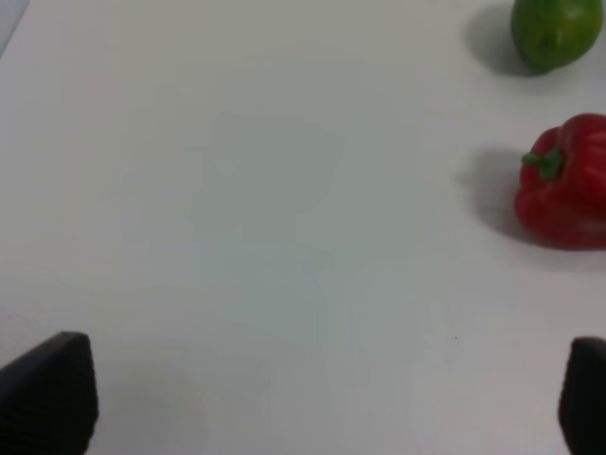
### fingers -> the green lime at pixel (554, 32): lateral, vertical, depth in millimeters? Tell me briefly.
176 millimetres right, 43 millimetres up and 338 millimetres forward from the fingertips.

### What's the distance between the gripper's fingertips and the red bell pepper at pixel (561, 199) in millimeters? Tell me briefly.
My estimate: 299 millimetres.

